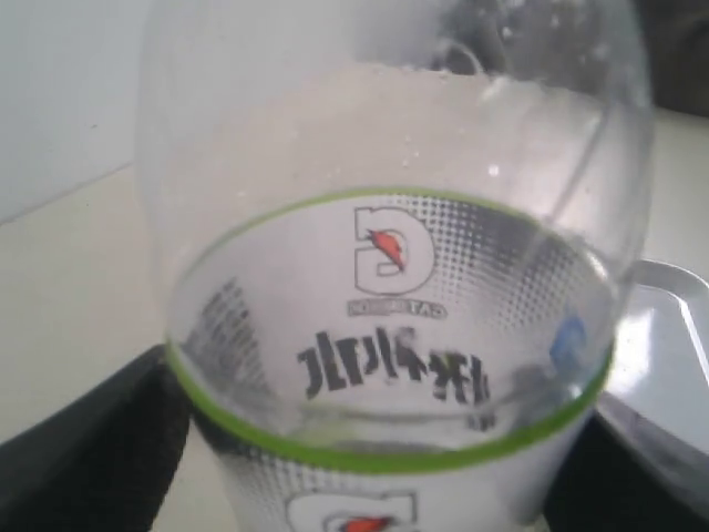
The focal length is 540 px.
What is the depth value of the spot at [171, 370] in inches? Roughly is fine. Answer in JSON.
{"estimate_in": 4}
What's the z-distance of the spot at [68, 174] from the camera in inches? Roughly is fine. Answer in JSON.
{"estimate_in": 17}
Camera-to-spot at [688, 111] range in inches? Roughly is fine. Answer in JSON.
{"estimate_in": 26}
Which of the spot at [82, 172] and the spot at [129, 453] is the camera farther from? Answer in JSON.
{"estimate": "spot at [82, 172]"}
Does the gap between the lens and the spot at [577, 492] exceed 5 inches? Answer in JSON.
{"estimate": false}
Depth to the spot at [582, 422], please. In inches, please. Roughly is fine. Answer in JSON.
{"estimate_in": 4}
